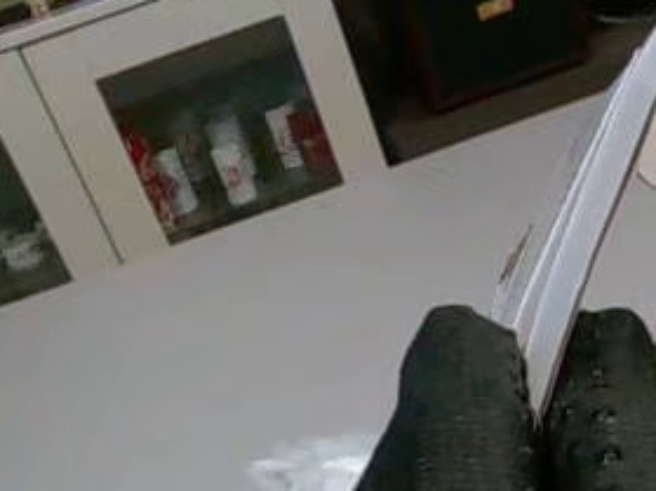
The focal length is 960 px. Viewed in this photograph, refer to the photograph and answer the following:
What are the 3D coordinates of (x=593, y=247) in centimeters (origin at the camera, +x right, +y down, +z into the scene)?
(2.5, 0.0, 8.9)

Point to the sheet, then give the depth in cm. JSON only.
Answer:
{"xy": [607, 193], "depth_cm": 9.1}

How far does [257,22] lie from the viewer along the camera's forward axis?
116.1 cm

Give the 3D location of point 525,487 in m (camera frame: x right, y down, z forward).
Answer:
(0.014, 0.017, 0.066)

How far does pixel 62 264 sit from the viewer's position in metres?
1.24

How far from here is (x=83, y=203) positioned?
1.21 m

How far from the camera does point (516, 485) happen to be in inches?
2.58

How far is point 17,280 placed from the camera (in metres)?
1.25

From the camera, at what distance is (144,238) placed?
4.021 ft

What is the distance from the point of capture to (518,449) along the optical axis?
69mm

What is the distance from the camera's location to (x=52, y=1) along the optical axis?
53.50 inches
